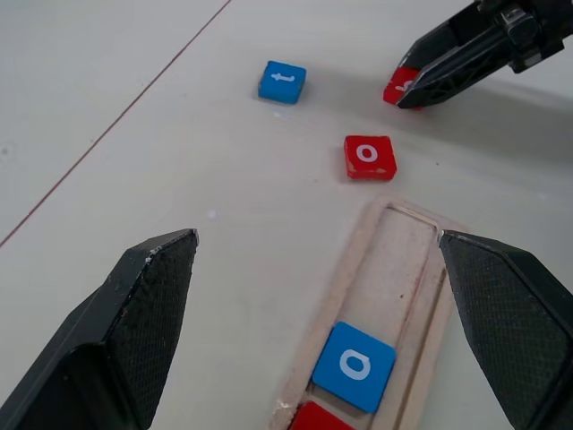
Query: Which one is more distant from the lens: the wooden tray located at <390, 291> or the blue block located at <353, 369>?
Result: wooden tray
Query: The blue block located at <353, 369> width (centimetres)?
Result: 3.1
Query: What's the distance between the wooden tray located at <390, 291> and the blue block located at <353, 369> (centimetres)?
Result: 4.7
